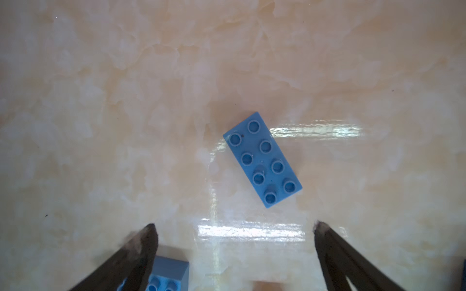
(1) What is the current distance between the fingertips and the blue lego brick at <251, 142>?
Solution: 2.2 inches
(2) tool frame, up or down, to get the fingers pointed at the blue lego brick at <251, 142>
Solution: up
